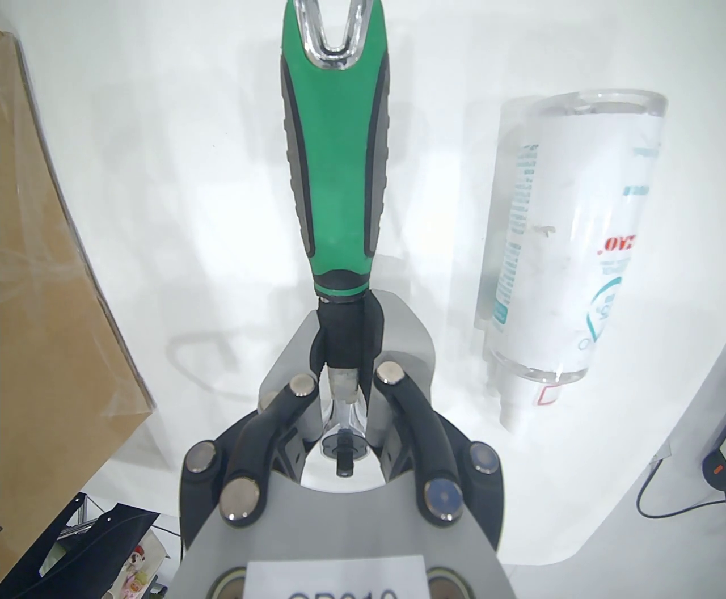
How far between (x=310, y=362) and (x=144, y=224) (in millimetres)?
124

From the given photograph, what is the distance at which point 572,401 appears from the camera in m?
0.152

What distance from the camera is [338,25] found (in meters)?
0.094

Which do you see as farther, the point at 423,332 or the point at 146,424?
the point at 146,424

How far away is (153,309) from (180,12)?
15.0 centimetres

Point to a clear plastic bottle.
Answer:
(566, 237)

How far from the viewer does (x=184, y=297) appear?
0.159 meters

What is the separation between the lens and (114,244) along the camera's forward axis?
150mm

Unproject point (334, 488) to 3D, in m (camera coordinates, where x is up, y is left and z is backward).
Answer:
(-0.153, 0.017, -0.222)

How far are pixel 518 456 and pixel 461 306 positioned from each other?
11.9 centimetres

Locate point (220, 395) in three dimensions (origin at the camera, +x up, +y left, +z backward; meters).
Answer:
(-0.067, 0.094, -0.191)

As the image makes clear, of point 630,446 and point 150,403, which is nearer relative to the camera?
point 630,446

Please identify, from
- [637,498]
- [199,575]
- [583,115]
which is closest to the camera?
[199,575]

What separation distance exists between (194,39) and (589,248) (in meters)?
0.166

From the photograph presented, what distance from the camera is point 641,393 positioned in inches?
5.60

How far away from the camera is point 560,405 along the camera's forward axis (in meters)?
0.154

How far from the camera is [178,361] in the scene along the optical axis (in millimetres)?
183

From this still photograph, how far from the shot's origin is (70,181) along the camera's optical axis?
136mm
